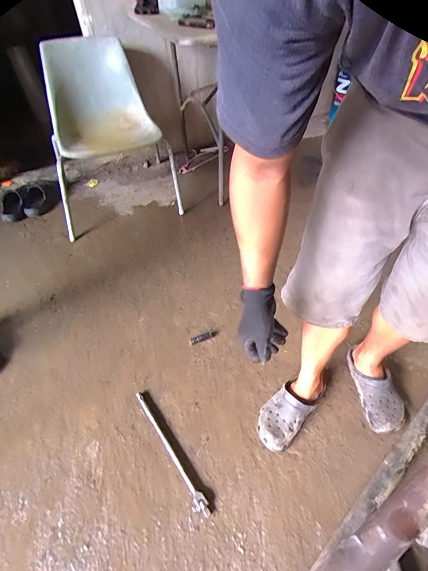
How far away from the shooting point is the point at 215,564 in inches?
27.40

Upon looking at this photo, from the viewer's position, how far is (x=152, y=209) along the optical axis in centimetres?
166.1

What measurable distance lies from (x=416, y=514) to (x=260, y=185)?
38.7 centimetres

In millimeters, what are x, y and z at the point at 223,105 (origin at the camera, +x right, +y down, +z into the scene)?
(11, -198, 343)

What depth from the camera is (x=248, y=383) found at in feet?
3.209

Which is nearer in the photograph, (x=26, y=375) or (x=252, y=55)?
(x=252, y=55)

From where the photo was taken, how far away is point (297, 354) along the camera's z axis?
1018mm

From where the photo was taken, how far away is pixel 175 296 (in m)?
1.241

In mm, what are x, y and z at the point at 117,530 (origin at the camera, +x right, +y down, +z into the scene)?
(-230, 585, 741)

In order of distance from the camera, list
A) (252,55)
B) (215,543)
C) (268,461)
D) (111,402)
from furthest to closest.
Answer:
(111,402) > (268,461) > (215,543) > (252,55)

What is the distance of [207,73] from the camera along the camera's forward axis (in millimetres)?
1834

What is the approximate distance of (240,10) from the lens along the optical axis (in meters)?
0.222

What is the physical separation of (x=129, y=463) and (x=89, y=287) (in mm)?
722

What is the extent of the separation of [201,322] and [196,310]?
0.066 m

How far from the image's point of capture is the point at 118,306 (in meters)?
1.222

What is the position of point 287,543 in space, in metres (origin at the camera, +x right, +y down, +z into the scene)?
(0.168, 0.593, 0.714)

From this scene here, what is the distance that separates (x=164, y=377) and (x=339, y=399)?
0.547 meters

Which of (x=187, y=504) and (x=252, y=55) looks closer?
(x=252, y=55)

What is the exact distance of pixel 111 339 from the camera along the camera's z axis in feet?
3.626

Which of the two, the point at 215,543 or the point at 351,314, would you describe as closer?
the point at 351,314

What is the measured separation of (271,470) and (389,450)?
1.035ft

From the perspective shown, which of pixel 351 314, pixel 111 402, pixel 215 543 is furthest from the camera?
pixel 111 402

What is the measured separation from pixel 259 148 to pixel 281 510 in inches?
32.17
